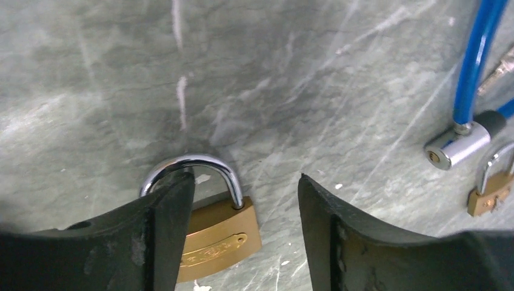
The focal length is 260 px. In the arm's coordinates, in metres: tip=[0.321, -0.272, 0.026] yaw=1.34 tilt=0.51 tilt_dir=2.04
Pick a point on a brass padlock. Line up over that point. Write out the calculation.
Brass padlock: at (223, 236)
Where the gripper would land: (237, 164)
Offset right in the image ≈ -0.016 m
Offset up in the image ≈ -0.042 m
Image right, in the arm's axes = (cos(yaw), sin(yaw)) = (cos(1.34), sin(1.34)) = (0.229, 0.973)
Image up, in the arm's axes = (-sin(yaw), cos(yaw)) = (-0.973, 0.229)
Move = offset right × image right + offset up × image up = -0.016 × (0.229, 0.973) + (-0.042) × (-0.973, 0.229) = (0.037, -0.025) m
Goal = tip + move = (0.321, -0.272) + (0.037, -0.025) = (0.358, -0.297) m
Distance to move = √(0.037² + (-0.025)²) = 0.045 m
Already lined up (within 0.02 m)? 0.045 ≥ 0.02, so no
